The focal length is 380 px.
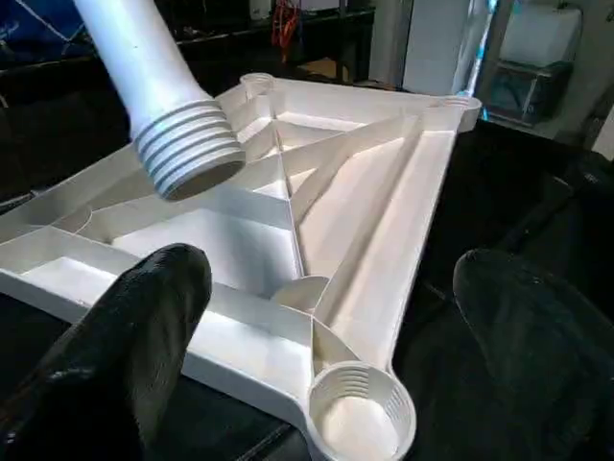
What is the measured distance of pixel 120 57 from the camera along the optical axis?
0.173 metres

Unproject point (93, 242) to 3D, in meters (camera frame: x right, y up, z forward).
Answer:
(-0.175, -0.005, 0.310)

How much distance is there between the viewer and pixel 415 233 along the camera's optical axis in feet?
1.099

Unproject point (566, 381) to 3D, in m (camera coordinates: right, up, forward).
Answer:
(0.044, -0.024, 0.063)

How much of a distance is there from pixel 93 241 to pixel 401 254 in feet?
0.835

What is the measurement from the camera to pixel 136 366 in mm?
62

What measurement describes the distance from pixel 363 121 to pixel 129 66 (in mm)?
473

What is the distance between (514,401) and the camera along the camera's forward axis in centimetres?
7.6

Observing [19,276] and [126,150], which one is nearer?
[19,276]

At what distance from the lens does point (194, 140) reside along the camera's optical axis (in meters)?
0.171

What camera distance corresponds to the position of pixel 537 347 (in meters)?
0.069

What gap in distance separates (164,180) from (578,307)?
0.163 metres

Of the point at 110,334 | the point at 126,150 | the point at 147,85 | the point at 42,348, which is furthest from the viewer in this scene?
the point at 126,150

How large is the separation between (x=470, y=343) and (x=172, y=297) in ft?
0.817

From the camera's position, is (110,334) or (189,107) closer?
(110,334)

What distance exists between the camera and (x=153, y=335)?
0.068 metres

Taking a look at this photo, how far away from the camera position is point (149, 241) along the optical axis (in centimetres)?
34.6

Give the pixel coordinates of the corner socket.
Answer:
(358, 412)
